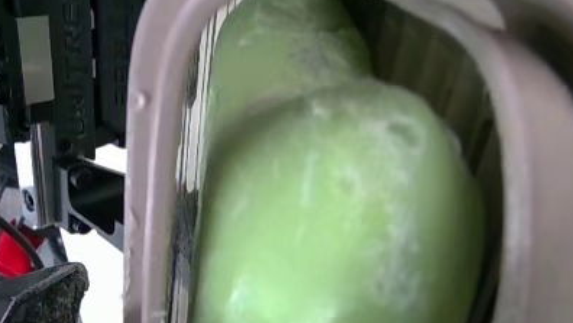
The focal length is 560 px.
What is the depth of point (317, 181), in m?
0.056
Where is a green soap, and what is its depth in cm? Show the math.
Pixel: (332, 293)
Edges: (196, 283), (469, 309)
Size in pixels = √((469 − 196)² + (309 − 283)²) = 274 px
Real size ≈ 2.9 cm
Depth = focal length × real size ÷ size in pixels = 560 × 2.9 ÷ 274 = 5.9 cm
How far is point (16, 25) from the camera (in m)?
0.118
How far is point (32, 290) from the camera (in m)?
0.078
